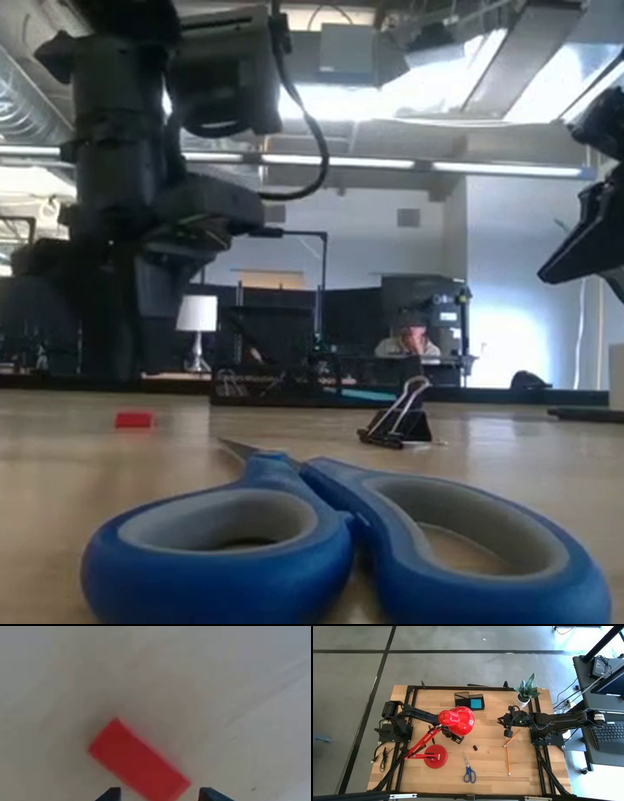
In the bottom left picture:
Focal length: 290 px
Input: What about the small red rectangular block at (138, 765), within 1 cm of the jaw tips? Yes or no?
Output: No
